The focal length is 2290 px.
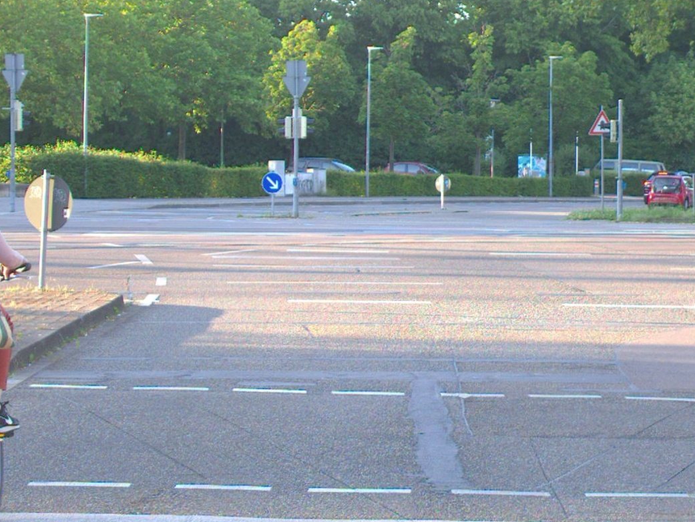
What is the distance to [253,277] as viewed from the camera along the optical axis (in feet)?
94.1

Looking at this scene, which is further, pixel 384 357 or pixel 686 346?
pixel 686 346

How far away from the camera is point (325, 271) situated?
3015 centimetres

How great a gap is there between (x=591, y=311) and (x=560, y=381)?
7.53m

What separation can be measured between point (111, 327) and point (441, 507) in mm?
10728

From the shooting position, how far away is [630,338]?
21.4 meters

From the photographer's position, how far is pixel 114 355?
18.6m

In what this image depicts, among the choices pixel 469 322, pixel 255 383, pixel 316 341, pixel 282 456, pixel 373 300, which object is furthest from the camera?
pixel 373 300

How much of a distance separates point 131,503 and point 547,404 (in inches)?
210

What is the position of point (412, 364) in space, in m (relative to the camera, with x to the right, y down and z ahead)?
(0.52, 0.82, 18.21)

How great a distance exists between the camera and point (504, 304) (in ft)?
82.1

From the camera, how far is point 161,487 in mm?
11465

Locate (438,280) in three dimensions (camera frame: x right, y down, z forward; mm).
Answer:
(1132, 244, 28571)

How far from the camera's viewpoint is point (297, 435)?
1374 cm

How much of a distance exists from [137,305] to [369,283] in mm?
5172

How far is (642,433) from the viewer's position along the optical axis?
1409 centimetres

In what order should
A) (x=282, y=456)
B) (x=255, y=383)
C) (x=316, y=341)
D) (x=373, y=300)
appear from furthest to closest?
(x=373, y=300) > (x=316, y=341) > (x=255, y=383) > (x=282, y=456)

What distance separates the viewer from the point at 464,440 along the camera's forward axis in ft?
44.2

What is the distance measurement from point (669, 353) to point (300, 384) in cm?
464

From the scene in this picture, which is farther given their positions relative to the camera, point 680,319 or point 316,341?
point 680,319

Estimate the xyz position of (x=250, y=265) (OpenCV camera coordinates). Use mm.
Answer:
(-1313, 58, 31079)

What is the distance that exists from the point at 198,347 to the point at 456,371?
8.67 ft

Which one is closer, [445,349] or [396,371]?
[396,371]
